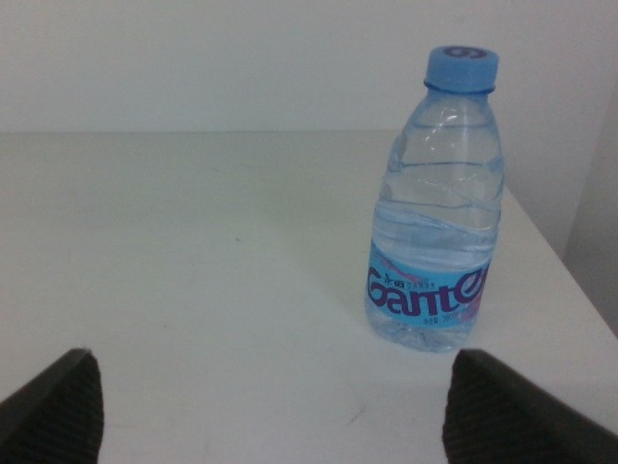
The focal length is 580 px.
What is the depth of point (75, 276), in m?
0.407
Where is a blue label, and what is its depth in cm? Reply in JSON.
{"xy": [430, 300], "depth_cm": 31.4}
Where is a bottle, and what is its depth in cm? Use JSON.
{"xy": [439, 200], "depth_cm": 29.0}
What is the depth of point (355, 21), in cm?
58.1
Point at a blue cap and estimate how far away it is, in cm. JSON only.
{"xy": [461, 70], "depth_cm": 26.1}
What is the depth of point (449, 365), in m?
0.334
